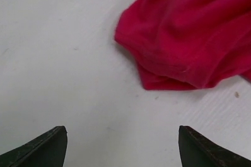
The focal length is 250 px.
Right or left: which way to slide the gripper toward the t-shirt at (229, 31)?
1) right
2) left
1)
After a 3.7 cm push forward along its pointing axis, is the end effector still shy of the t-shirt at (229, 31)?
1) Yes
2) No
1)
